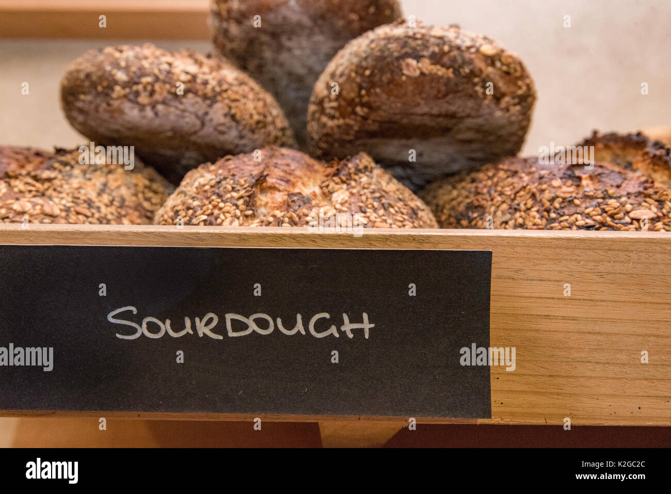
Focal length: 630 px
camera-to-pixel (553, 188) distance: 43 cm
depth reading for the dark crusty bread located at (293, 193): 41 cm
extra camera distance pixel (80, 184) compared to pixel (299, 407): 14 cm
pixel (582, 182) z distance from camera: 43 cm
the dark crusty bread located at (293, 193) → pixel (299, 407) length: 14 cm
